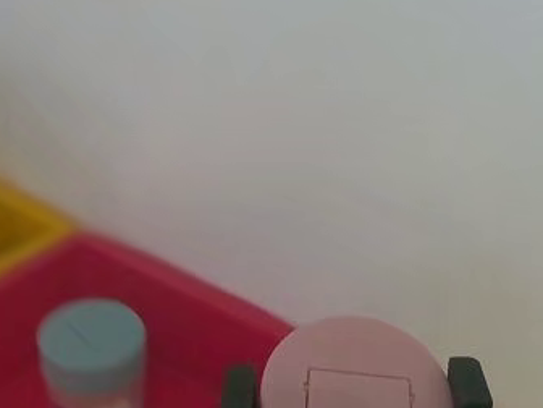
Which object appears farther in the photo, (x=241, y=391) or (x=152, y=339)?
(x=152, y=339)

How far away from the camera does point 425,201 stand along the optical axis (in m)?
0.289

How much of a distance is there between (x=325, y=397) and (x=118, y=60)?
0.249 metres

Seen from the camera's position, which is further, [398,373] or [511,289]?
[511,289]

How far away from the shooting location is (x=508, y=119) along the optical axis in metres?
0.256

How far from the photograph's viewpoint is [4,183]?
17.36 inches

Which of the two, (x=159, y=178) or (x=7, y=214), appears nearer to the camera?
(x=159, y=178)

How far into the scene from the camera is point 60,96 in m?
0.385

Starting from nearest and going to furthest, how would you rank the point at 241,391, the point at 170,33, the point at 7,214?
1. the point at 241,391
2. the point at 170,33
3. the point at 7,214

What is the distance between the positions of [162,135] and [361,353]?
0.730 ft

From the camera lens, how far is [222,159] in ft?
1.117

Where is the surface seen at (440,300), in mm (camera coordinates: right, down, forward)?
(83, 47, 305)

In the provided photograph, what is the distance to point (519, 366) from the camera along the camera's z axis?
29.6cm

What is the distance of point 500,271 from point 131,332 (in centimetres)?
17.7

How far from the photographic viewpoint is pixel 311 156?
0.311 m

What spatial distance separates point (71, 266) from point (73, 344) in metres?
0.098

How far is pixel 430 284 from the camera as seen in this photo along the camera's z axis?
304mm

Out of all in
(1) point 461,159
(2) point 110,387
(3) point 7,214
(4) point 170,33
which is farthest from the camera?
(3) point 7,214

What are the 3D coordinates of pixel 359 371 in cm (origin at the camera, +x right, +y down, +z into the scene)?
(2.3, 4.3, 16.0)

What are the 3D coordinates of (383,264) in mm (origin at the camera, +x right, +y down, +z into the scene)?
(56, 31, 314)

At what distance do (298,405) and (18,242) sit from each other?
316mm

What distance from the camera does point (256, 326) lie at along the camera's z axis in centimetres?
34.8

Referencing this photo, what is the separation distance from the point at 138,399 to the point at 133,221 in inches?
4.65
